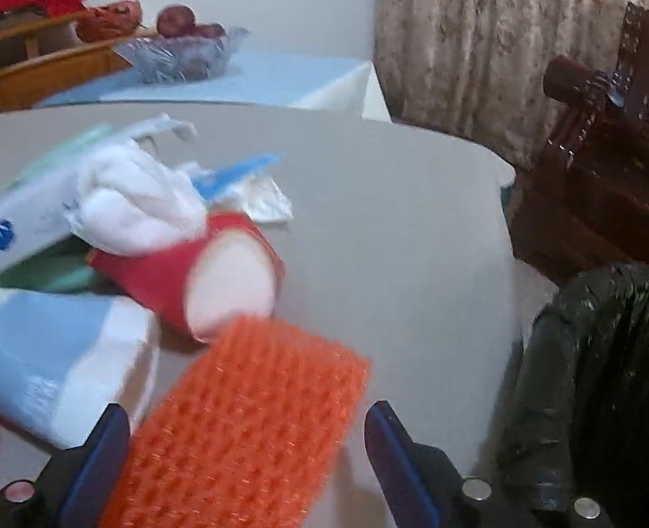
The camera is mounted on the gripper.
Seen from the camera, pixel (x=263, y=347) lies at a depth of 16 cm.
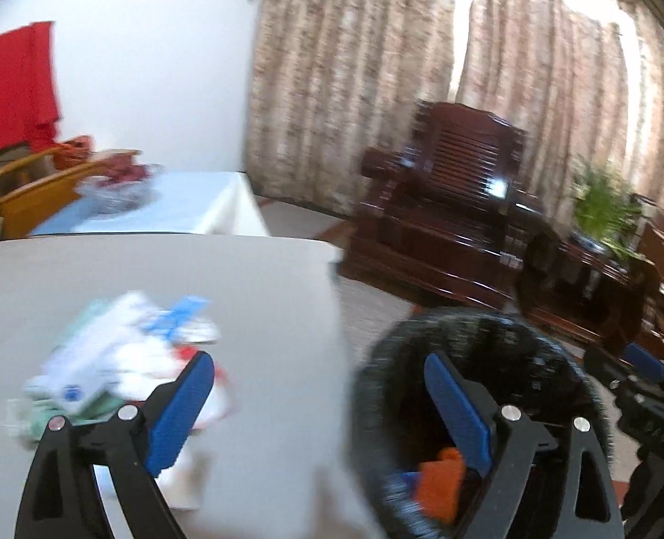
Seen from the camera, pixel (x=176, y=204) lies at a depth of 67 cm.
